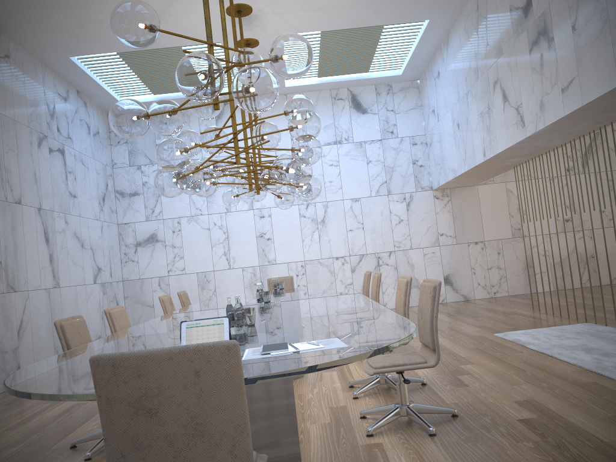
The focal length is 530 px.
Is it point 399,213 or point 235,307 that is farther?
point 399,213

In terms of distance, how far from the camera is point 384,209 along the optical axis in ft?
38.7

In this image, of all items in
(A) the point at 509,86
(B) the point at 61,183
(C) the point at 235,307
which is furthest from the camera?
(B) the point at 61,183

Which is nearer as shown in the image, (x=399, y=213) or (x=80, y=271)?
(x=80, y=271)

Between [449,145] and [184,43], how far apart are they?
517 centimetres

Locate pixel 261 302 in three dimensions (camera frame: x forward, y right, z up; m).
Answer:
(5.78, -0.50, -0.78)

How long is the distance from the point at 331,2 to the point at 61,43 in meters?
4.19

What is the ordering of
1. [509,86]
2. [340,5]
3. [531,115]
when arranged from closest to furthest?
[531,115], [509,86], [340,5]

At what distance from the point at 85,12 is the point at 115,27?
16.8 ft

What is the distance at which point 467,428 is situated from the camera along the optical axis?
11.7 ft

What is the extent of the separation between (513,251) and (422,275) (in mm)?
2081

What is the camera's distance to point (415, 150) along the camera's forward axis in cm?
1189

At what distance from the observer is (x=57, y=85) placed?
9.41 meters

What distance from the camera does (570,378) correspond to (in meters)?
4.52

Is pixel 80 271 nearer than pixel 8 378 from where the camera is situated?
No

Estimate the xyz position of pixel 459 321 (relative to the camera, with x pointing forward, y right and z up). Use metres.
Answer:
(8.60, 2.45, -1.46)

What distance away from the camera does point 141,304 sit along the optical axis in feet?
38.2

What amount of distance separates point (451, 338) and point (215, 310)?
11.0 feet

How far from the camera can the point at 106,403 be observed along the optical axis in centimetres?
178

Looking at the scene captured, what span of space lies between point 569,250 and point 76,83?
10.8 m

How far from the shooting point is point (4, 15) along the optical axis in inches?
285

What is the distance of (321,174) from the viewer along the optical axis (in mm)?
11835

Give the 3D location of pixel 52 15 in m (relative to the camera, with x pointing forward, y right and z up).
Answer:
(7.40, -3.55, 2.98)
